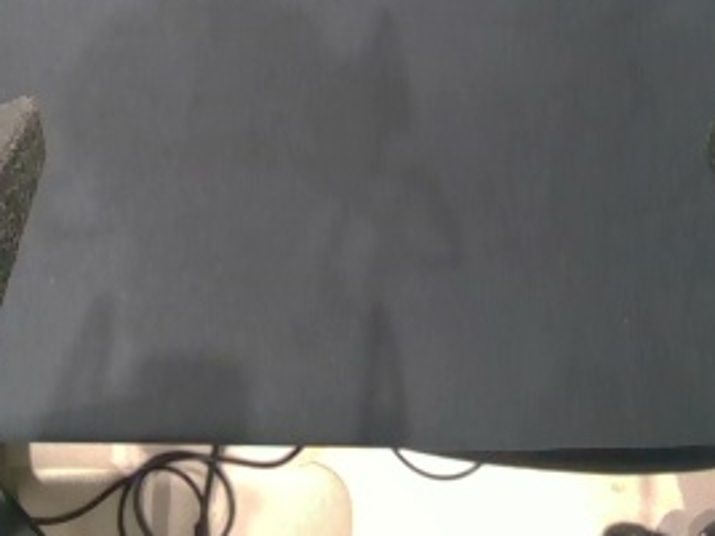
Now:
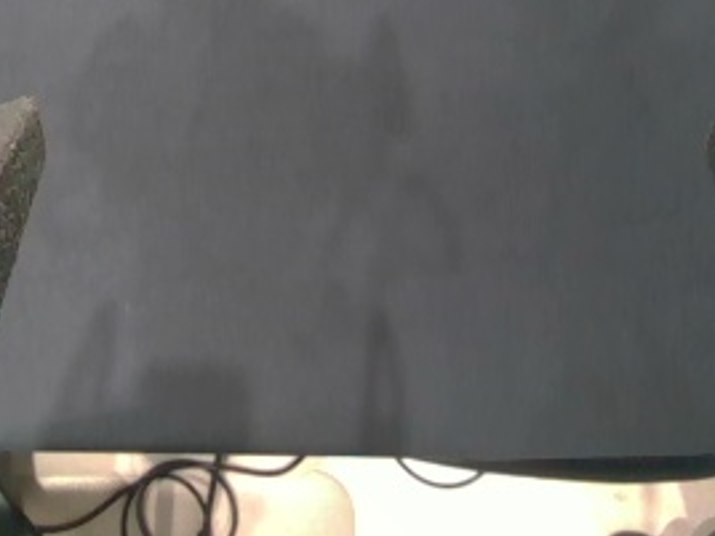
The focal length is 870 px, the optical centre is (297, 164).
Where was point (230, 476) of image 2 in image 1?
[227, 467]
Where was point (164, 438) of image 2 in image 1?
[161, 428]
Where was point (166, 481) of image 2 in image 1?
[163, 473]
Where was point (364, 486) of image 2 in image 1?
[361, 478]
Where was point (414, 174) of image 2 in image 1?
[415, 162]
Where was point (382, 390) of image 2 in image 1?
[382, 381]
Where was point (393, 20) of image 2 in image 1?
[393, 6]
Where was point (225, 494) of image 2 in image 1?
[222, 486]
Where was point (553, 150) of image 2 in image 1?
[555, 139]
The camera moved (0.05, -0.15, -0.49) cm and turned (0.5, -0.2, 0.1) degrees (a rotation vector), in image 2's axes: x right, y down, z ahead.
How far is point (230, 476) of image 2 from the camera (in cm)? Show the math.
Same point in image 1: (227, 467)
Lens distortion: small
Corrected for the turn = (227, 467) rotated by (-0.5, 0.2, -0.1) degrees = (230, 476)
Shift in x = 230 - 230 = 0 px, too small to triangulate
Estimated depth ≈ 105.9 cm
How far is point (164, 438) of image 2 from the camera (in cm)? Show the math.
Same point in image 1: (161, 428)
Lens distortion: small
Corrected for the turn = (161, 428) rotated by (-0.5, 0.2, -0.1) degrees = (164, 436)
Shift in y = 436 - 438 = -2 px, too small to triangulate
Estimated depth ≈ 31.6 cm
